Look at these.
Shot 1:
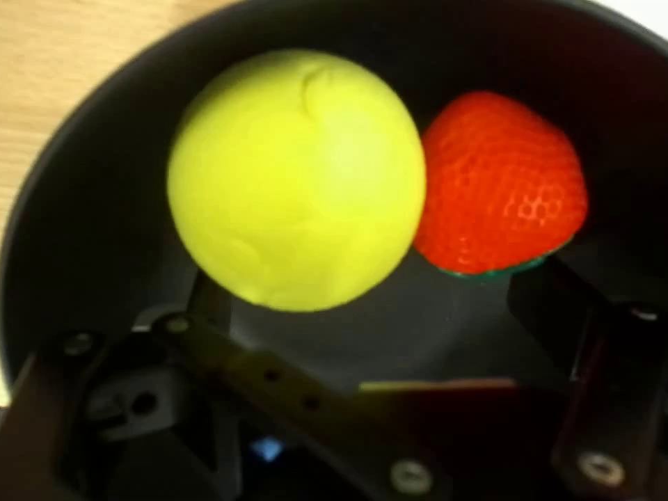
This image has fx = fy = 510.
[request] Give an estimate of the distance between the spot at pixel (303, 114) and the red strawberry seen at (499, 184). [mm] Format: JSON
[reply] {"estimate_mm": 51}
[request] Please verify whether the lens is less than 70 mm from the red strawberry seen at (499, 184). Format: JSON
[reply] {"estimate": false}
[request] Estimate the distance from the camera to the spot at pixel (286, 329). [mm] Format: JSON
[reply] {"estimate_mm": 187}
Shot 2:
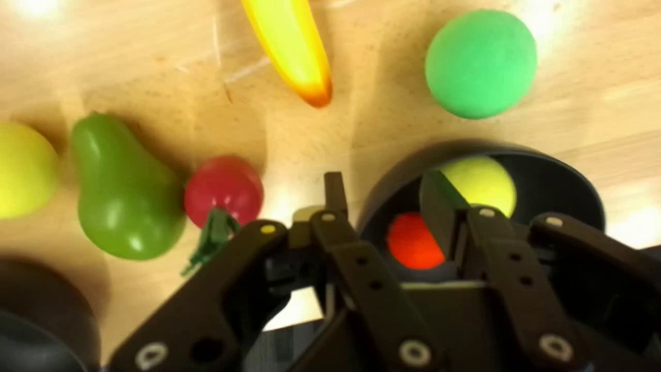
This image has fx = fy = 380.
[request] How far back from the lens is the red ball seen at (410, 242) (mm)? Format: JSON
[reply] {"estimate_mm": 267}
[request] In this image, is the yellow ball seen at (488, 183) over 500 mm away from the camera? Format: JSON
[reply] {"estimate": false}
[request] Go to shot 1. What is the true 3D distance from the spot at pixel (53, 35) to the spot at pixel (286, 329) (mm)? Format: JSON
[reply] {"estimate_mm": 118}
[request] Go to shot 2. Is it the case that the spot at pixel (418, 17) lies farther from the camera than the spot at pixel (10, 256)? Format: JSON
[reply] {"estimate": false}
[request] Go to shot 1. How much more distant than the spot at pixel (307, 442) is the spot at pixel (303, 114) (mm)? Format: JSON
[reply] {"estimate_mm": 32}
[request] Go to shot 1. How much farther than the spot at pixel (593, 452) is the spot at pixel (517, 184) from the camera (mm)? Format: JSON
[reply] {"estimate_mm": 51}
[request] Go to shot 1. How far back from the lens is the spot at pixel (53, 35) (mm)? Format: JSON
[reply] {"estimate_mm": 137}
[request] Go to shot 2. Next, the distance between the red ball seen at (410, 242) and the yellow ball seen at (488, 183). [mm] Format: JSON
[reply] {"estimate_mm": 66}
